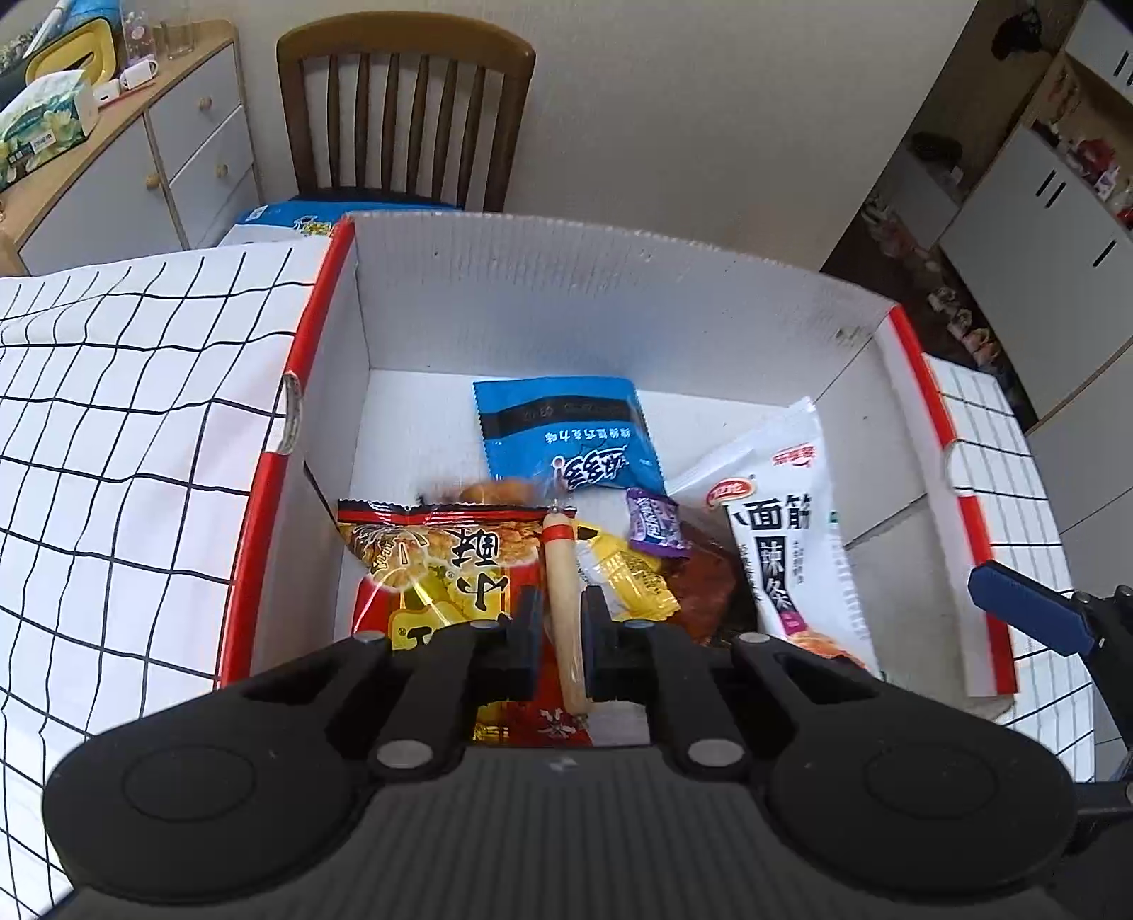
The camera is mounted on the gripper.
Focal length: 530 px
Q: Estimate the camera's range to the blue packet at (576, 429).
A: Close to 25.0 cm.
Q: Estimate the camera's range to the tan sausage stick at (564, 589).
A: Close to 19.7 cm.
